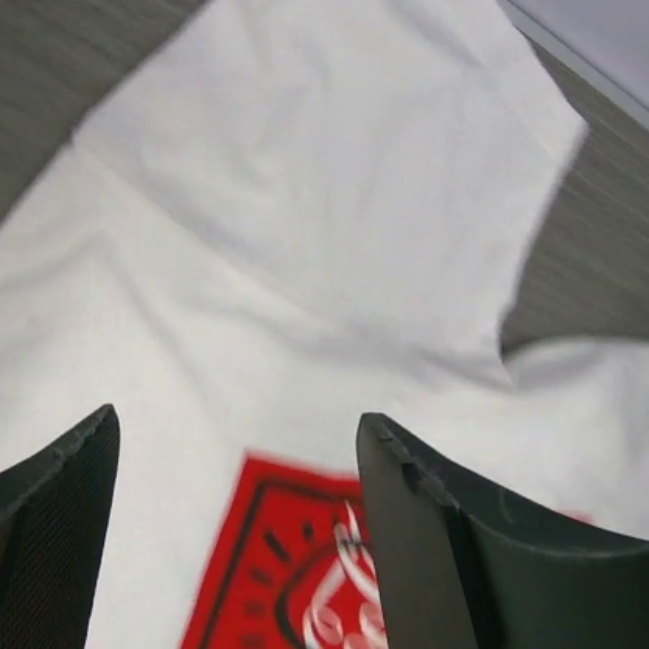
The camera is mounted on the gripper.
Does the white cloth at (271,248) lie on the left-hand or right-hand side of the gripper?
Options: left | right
right
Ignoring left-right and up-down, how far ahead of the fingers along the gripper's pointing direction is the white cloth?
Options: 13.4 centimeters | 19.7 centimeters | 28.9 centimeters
13.4 centimeters
